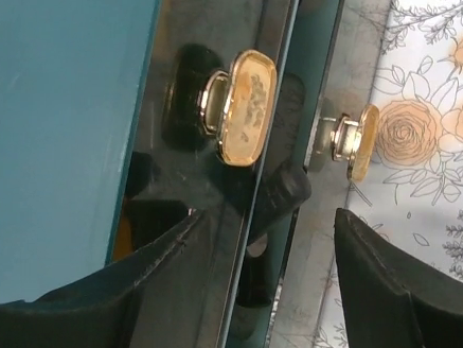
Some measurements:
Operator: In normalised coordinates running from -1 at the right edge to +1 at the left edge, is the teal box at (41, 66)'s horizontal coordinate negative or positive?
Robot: Positive
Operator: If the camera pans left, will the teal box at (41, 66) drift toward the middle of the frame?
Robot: Yes
